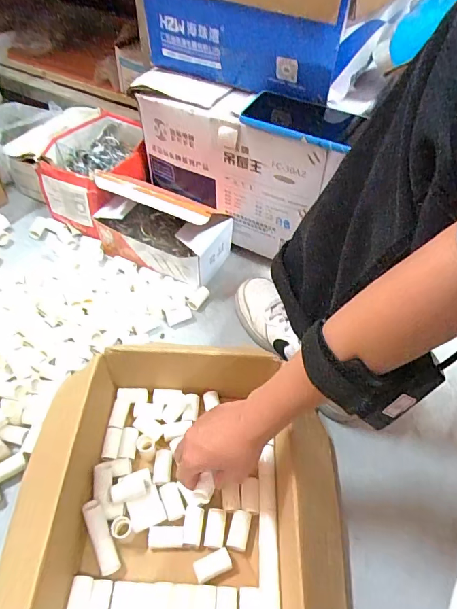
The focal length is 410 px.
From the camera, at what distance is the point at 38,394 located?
50.0 cm

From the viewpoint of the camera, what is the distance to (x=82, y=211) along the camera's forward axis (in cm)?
63.1

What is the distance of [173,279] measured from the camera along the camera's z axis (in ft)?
2.049

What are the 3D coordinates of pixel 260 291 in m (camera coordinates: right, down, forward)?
(0.045, -0.019, 0.576)

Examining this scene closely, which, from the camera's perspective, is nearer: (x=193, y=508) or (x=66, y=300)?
(x=193, y=508)

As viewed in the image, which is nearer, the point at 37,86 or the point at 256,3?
the point at 256,3

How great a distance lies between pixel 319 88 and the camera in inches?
19.64

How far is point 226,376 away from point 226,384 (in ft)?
0.062

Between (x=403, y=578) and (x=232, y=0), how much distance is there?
0.651m

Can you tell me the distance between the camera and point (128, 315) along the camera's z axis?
58.6 cm

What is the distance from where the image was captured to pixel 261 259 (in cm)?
67.6

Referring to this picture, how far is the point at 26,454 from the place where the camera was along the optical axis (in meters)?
0.453

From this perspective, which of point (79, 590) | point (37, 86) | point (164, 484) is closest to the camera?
point (79, 590)

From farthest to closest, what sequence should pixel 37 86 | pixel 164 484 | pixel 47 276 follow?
pixel 37 86
pixel 47 276
pixel 164 484

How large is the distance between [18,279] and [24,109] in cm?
32.1

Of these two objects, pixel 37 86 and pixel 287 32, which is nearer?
pixel 287 32

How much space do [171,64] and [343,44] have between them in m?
0.231

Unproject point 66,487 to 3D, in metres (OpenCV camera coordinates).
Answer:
(-0.166, 0.189, 0.422)

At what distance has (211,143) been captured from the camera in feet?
1.808

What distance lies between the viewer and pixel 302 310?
44.2 cm

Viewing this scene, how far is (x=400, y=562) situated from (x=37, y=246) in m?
0.655

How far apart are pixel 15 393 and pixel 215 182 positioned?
385mm

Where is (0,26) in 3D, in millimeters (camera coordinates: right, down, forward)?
(-432, -526, 774)
